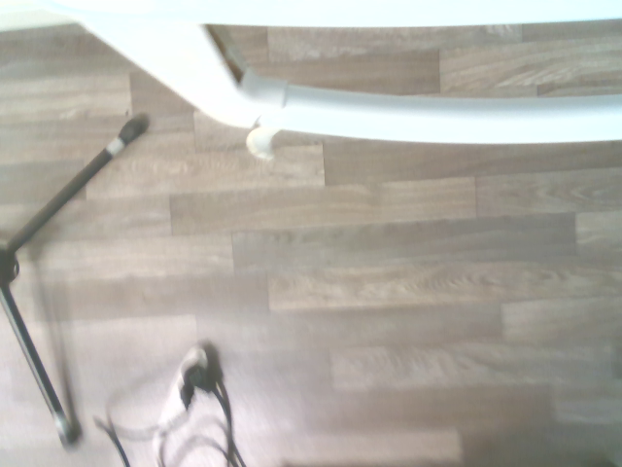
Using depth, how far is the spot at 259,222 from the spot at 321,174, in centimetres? about 12.2 centimetres
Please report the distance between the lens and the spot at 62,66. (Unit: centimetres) about 92.9 centimetres
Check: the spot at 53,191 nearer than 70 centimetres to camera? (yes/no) no
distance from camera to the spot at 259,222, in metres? about 0.930 metres
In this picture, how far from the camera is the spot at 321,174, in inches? about 36.2 inches
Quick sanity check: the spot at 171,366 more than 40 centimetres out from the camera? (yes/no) yes
